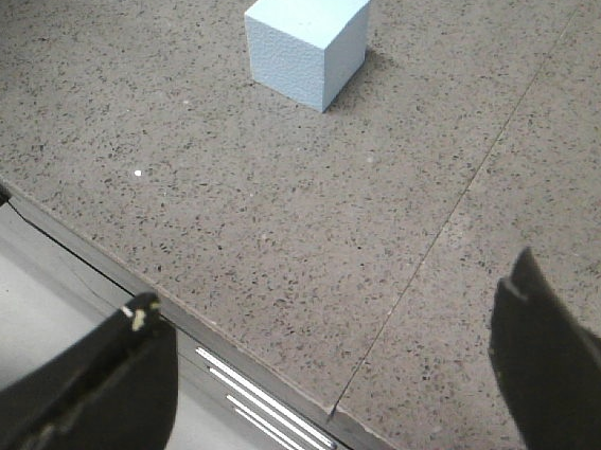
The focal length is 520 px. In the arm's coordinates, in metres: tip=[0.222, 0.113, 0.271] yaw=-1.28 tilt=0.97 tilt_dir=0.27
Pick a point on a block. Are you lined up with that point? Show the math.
Block: pixel (306, 27)
Where the gripper would land if it went straight down: (323, 446)
Gap right in the picture ≈ -0.008 m
Gap up in the picture ≈ 0.222 m
Picture right, in the arm's axes = (cos(yaw), sin(yaw)) = (cos(-1.28), sin(-1.28)) = (0.287, -0.958)
Picture up, in the arm's axes = (-sin(yaw), cos(yaw)) = (0.958, 0.287)
Move = gap right × picture right + gap up × picture up = -0.008 × (0.287, -0.958) + 0.222 × (0.958, 0.287) = (0.210, 0.071) m
New position = tip + move = (0.222, 0.113) + (0.210, 0.071) = (0.432, 0.184) m
Length of the move = √(0.210² + 0.071²) = 0.222 m
Lined up (within 0.02 m)? 0.222 ≥ 0.02, so no
